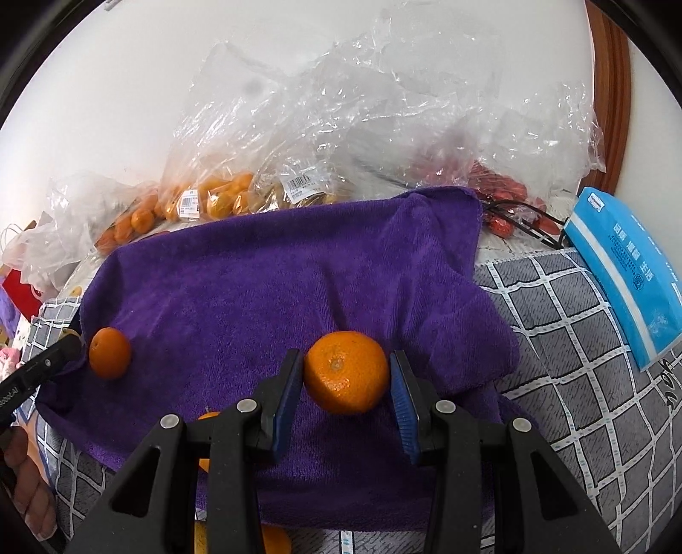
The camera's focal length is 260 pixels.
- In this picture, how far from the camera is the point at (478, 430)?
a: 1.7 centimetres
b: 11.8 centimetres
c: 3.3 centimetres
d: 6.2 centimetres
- d
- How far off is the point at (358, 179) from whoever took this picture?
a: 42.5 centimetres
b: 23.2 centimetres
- b
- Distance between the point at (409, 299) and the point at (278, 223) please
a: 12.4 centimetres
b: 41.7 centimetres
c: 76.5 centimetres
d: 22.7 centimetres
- a
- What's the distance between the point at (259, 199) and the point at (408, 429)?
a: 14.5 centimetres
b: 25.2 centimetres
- b
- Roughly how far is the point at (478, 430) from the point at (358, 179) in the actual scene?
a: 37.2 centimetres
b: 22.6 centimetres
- b
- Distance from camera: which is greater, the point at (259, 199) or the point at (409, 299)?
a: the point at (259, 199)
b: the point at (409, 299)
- a
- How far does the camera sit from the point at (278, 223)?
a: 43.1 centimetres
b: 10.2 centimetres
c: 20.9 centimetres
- c
